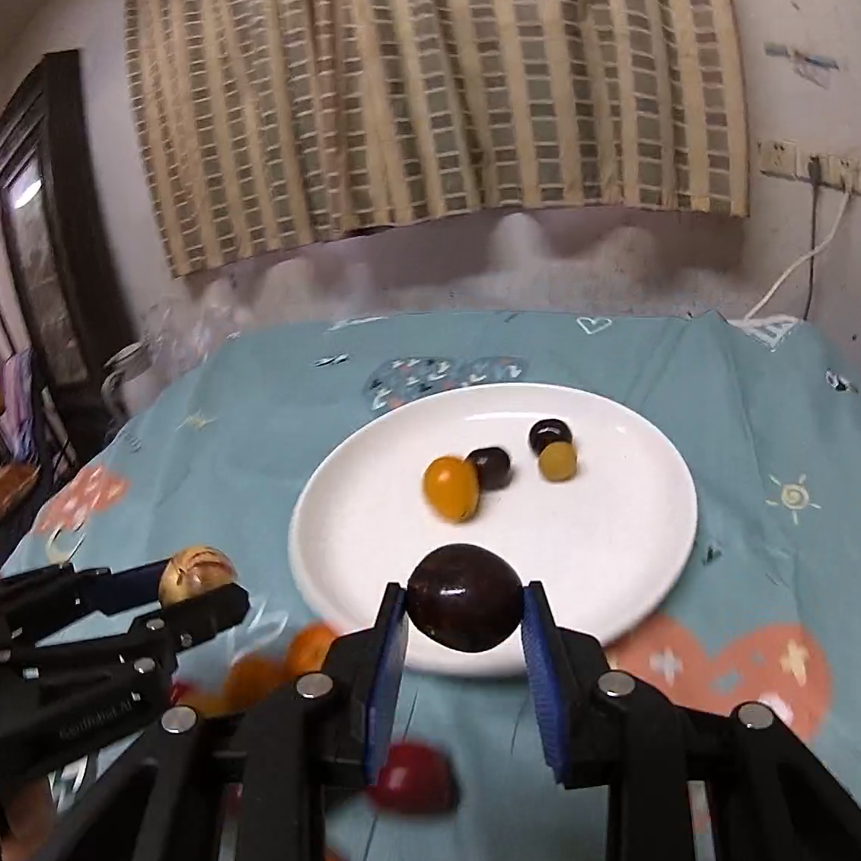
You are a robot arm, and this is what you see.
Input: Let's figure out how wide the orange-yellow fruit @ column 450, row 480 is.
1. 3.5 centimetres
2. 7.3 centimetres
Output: 1.
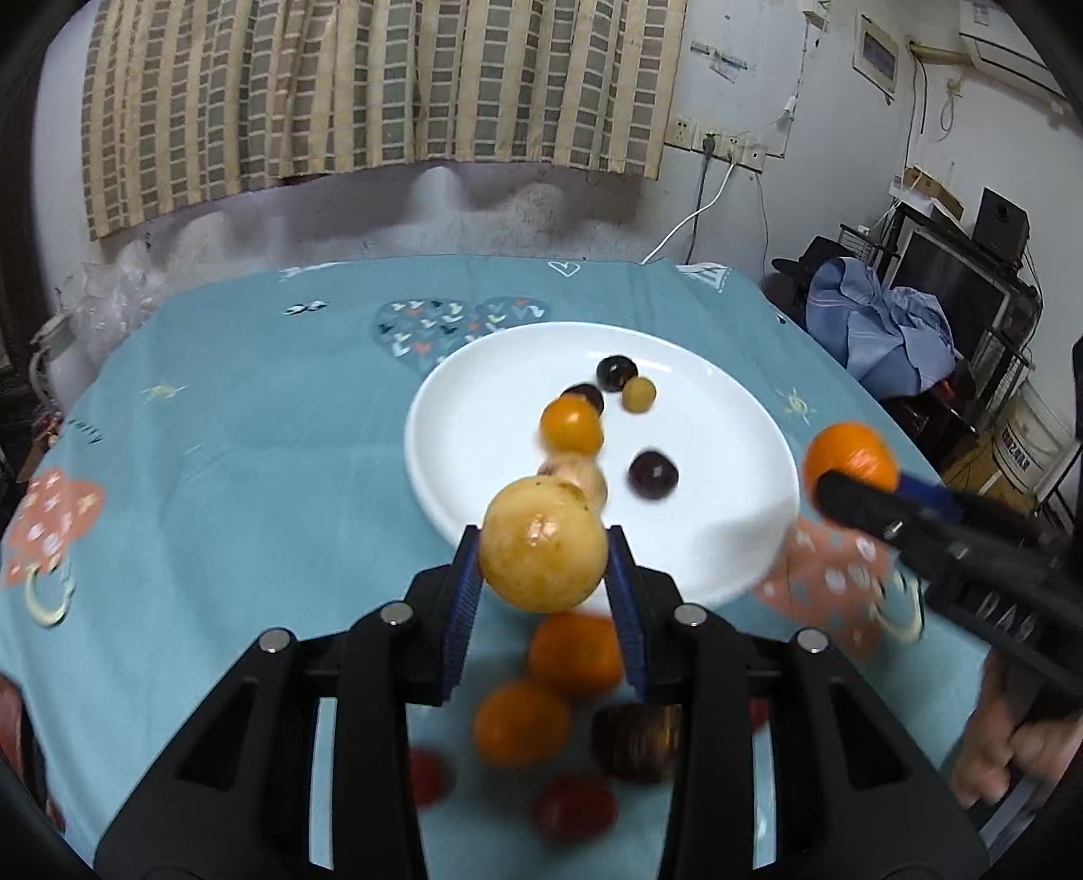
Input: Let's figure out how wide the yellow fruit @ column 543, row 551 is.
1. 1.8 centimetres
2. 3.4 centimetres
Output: 2.
